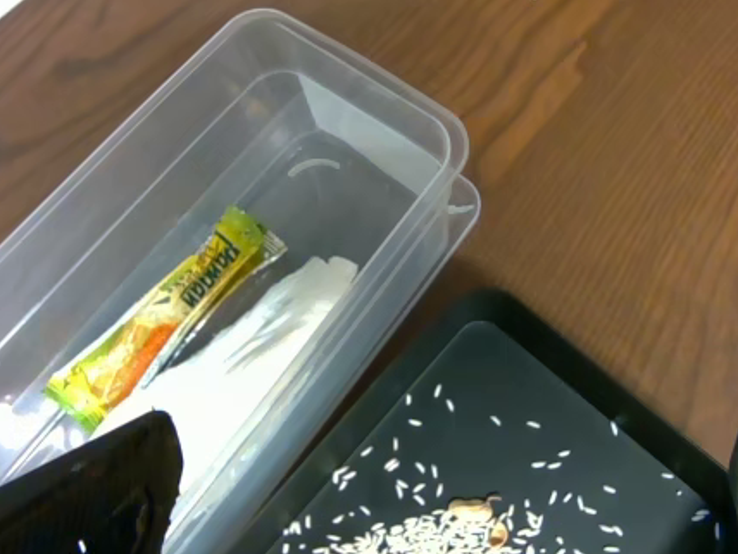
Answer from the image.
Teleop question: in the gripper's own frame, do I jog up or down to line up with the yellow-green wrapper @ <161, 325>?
Down.
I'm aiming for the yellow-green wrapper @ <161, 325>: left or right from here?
Left.
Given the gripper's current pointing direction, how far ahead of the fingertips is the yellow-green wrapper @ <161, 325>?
Approximately 17.7 cm.
